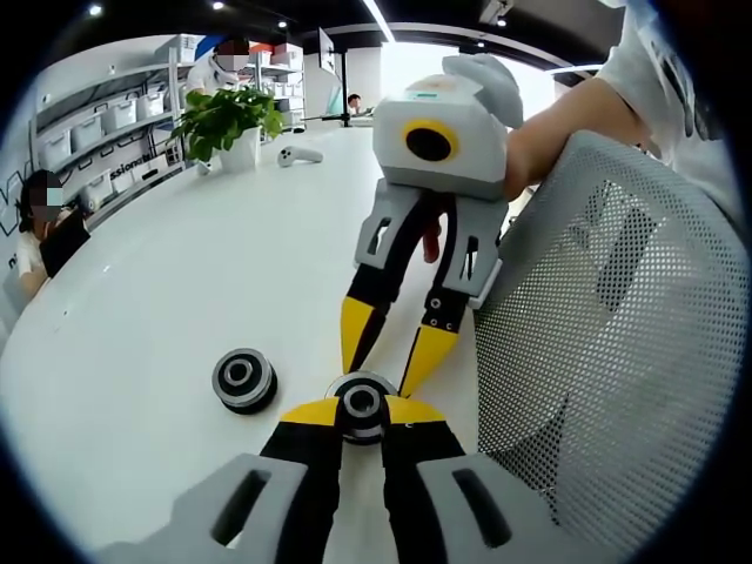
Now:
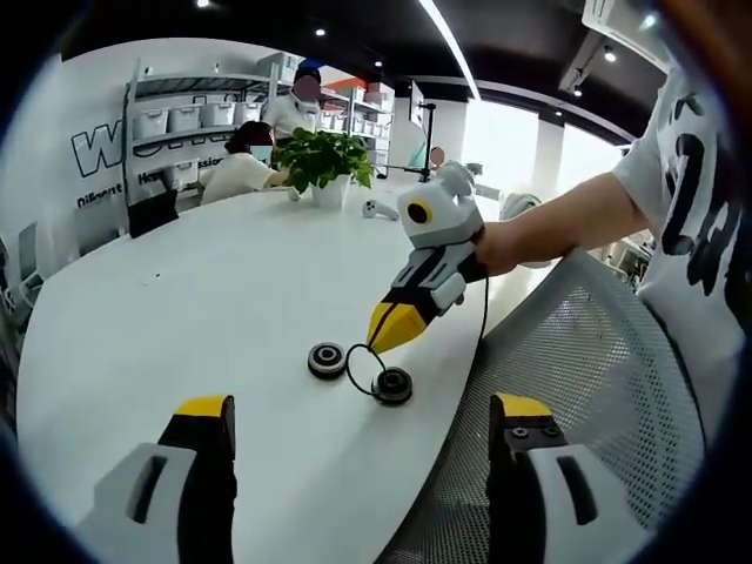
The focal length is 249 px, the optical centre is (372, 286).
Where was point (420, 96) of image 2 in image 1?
[329, 43]
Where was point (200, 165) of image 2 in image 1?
[113, 175]
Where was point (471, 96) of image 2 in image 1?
[385, 40]
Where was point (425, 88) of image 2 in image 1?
[335, 38]
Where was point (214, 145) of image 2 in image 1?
[123, 150]
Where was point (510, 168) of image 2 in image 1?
hidden
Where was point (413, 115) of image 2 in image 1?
[323, 62]
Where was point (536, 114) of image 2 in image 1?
[456, 48]
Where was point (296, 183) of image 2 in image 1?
[200, 154]
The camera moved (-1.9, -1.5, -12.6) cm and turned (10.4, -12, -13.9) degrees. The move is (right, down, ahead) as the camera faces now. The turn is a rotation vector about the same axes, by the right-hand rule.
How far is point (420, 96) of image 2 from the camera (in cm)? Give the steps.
Same point in image 1: (329, 43)
Lens distortion: too large to triangulate
Depth ≈ 167.1 cm
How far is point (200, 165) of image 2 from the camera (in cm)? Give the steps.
Same point in image 1: (113, 175)
Lens distortion: too large to triangulate
Depth ≈ 201.7 cm
